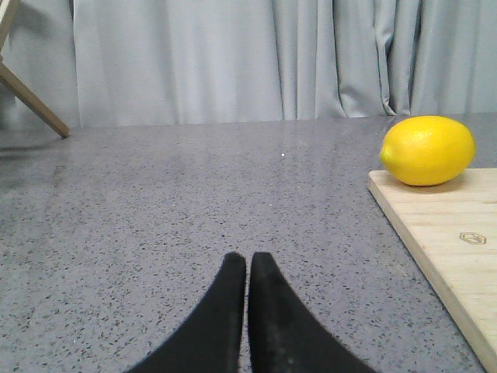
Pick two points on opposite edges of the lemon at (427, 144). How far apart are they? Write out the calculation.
Actual size ≈ 6.4 cm
Opposite edges: (427, 116), (427, 185)
Size in the image = 185 − 116 = 69 px
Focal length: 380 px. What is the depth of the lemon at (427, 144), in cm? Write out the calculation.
Distance = focal length × actual size ÷ size in the image = 380 × 6.4 ÷ 69 = 35.2 cm
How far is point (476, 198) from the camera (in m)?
0.337
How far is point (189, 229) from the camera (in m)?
0.344
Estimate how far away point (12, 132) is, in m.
0.709
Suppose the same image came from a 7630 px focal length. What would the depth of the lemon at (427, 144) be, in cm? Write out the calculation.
Distance = focal length × actual size ÷ size in the image = 7630 × 6.4 ÷ 69 = 707.7 cm
